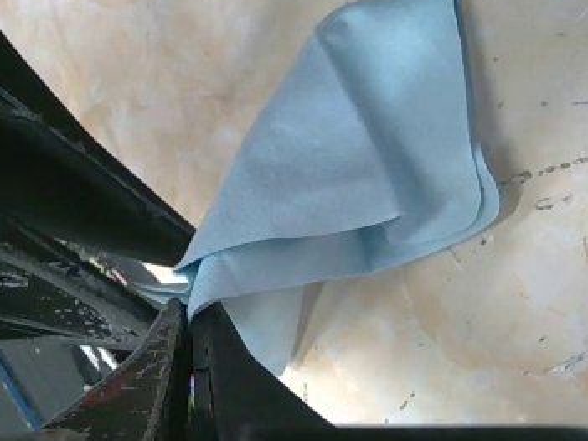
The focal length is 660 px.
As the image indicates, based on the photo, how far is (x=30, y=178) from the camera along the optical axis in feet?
0.506

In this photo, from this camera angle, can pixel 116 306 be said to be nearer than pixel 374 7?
Yes

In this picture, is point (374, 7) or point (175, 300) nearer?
point (175, 300)

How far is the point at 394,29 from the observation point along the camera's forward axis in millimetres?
163

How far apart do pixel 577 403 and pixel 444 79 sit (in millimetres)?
77

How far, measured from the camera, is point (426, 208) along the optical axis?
159 mm

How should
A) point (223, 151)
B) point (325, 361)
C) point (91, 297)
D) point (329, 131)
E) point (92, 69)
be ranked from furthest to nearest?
1. point (92, 69)
2. point (223, 151)
3. point (325, 361)
4. point (329, 131)
5. point (91, 297)

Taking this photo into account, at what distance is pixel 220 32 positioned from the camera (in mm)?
208

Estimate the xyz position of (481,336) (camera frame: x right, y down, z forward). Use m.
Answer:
(0.044, 0.027, 0.161)

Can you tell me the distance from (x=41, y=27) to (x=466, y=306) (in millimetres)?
214

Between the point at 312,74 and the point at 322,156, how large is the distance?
0.024 m

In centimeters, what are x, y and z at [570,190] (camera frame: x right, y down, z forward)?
(5.8, -0.6, 14.8)

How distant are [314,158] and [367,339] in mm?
55

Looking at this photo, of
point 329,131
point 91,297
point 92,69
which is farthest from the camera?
point 92,69

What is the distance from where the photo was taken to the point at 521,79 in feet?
0.501

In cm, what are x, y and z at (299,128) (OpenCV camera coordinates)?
(0.1, -2.2, 15.8)

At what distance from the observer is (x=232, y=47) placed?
20.5 cm

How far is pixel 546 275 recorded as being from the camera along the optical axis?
0.151m

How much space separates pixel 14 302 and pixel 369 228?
3.50 inches

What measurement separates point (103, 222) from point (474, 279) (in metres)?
0.091

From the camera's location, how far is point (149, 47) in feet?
0.755

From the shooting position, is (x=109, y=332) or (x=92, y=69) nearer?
(x=109, y=332)

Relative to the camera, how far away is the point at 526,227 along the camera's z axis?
153 millimetres
